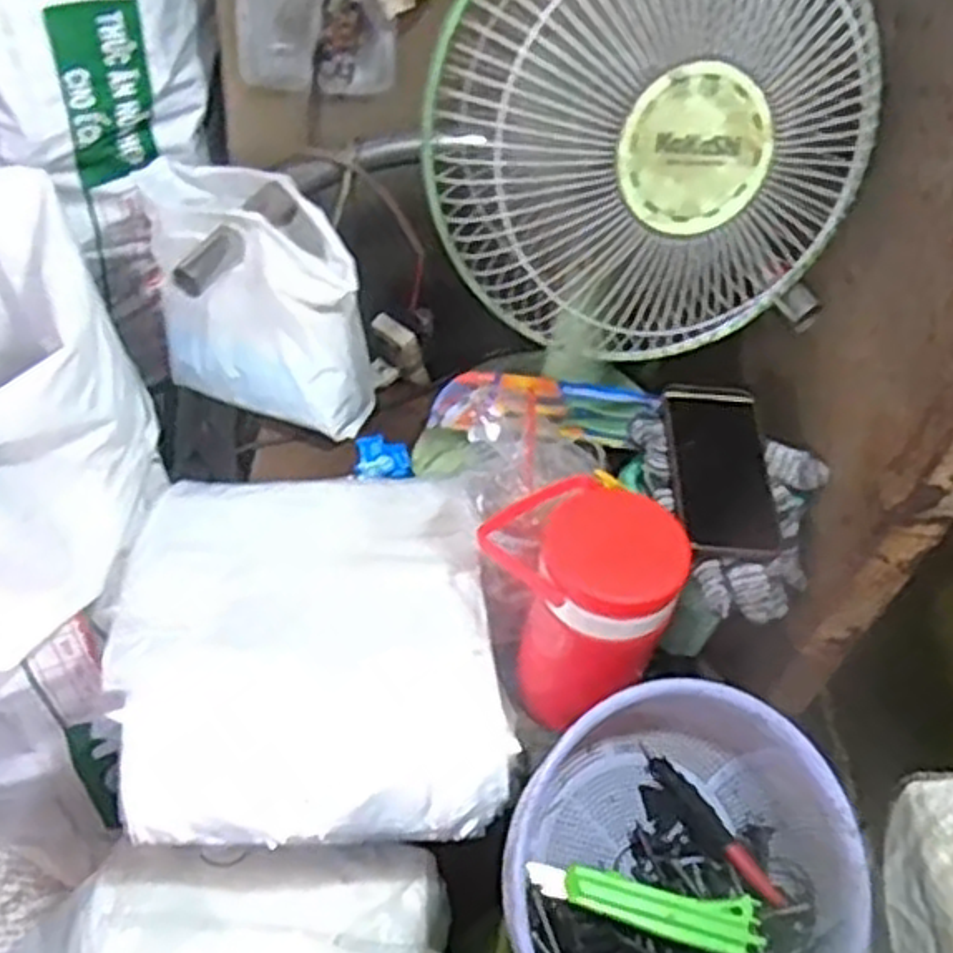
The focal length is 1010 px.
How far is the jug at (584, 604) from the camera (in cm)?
81.9
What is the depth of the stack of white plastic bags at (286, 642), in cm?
84.5
